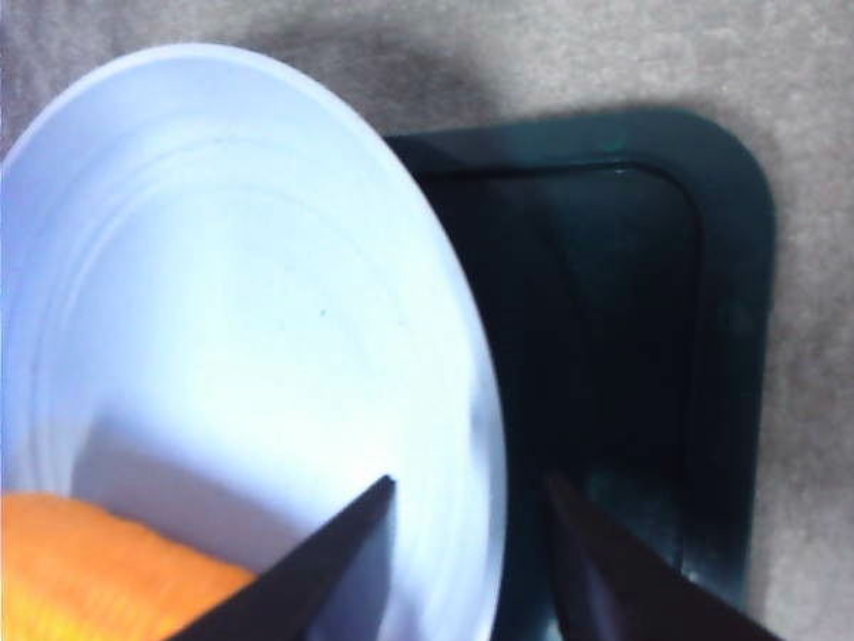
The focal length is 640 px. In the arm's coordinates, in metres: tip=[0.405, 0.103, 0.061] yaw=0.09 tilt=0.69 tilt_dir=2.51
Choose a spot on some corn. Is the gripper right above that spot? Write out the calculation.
Corn: pixel (96, 590)
Spot straight below the gripper: (480, 491)
Error right in the image ≈ -0.098 m
Error up in the image ≈ -0.031 m
Image right, in the arm's axes = (cos(yaw), sin(yaw)) = (cos(0.09), sin(0.09)) = (0.996, 0.090)
Image up, in the arm's axes = (-sin(yaw), cos(yaw)) = (-0.090, 0.996)
Move = error right × image right + error up × image up = -0.098 × (0.996, 0.090) + (-0.031) × (-0.090, 0.996) = (-0.095, -0.040) m
New position = tip + move = (0.405, 0.103) + (-0.095, -0.040) = (0.310, 0.063) m
Length of the move = √((-0.095)² + (-0.040)²) = 0.103 m
Lined up (within 0.02 m)? 0.103 ≥ 0.02, so no
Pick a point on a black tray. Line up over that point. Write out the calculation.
Black tray: pixel (612, 235)
Spot straight below the gripper: (480, 491)
Error right in the image ≈ 0.021 m
Error up in the image ≈ 0.052 m
Image right, in the arm's axes = (cos(yaw), sin(yaw)) = (cos(0.09), sin(0.09)) = (0.996, 0.090)
Image up, in the arm's axes = (-sin(yaw), cos(yaw)) = (-0.090, 0.996)
Move = error right × image right + error up × image up = 0.021 × (0.996, 0.090) + 0.052 × (-0.090, 0.996) = (0.016, 0.054) m
New position = tip + move = (0.405, 0.103) + (0.016, 0.054) = (0.421, 0.157) m
Length of the move = √(0.016² + 0.054²) = 0.056 m
Already lined up (within 0.02 m)? 0.056 ≥ 0.02, so no
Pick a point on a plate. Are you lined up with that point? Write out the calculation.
Plate: pixel (245, 335)
Spot straight below the gripper: (480, 491)
Error right in the image ≈ -0.082 m
Error up in the image ≈ 0.034 m
Image right, in the arm's axes = (cos(yaw), sin(yaw)) = (cos(0.09), sin(0.09)) = (0.996, 0.090)
Image up, in the arm's axes = (-sin(yaw), cos(yaw)) = (-0.090, 0.996)
Move = error right × image right + error up × image up = -0.082 × (0.996, 0.090) + 0.034 × (-0.090, 0.996) = (-0.085, 0.026) m
New position = tip + move = (0.405, 0.103) + (-0.085, 0.026) = (0.320, 0.129) m
Length of the move = √((-0.085)² + 0.026²) = 0.089 m
Lined up (within 0.02 m)? 0.089 ≥ 0.02, so no
